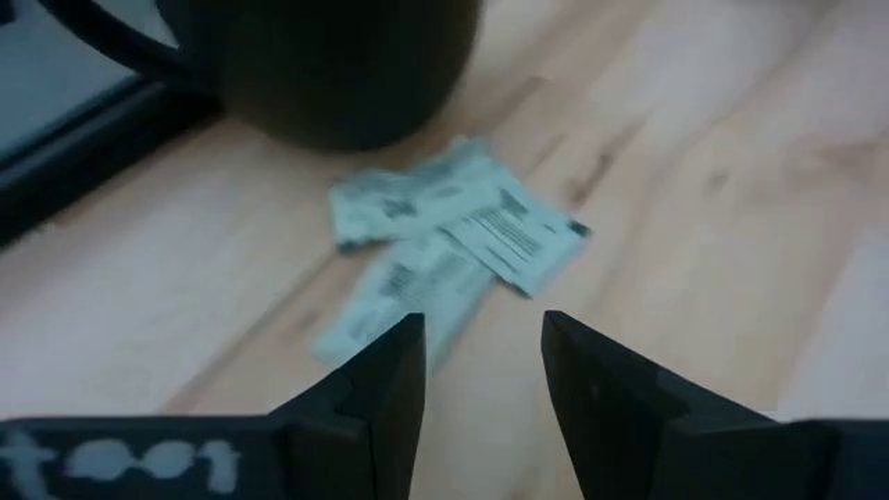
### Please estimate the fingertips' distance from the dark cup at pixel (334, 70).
3 inches.

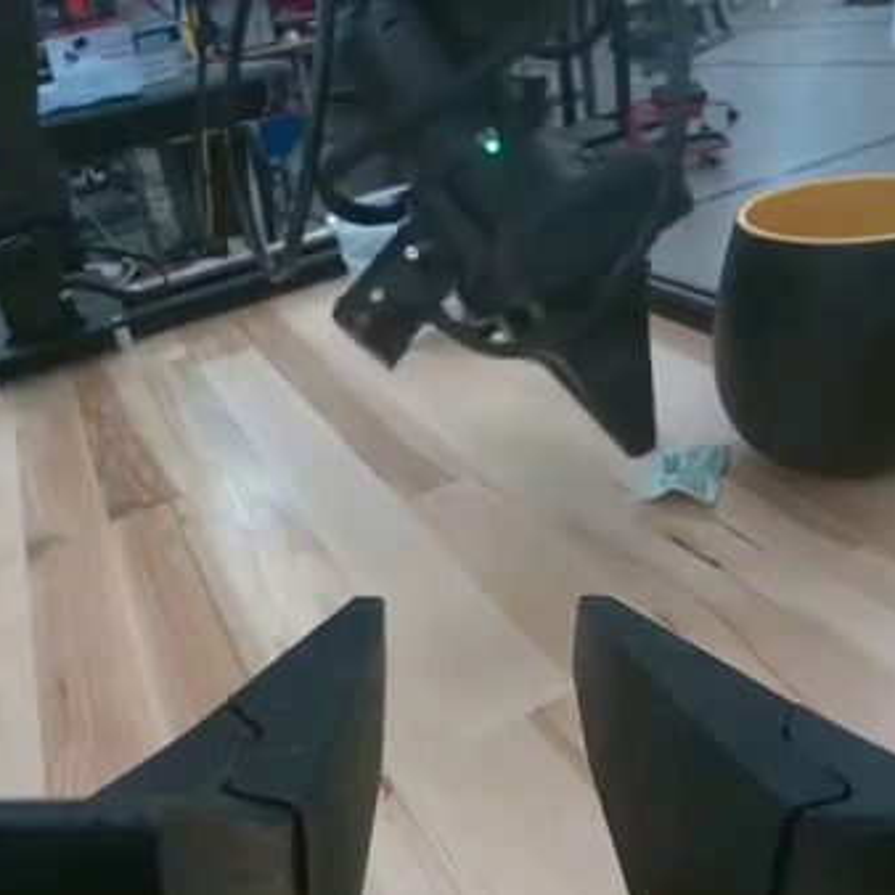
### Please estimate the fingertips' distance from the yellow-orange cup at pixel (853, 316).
10 inches.

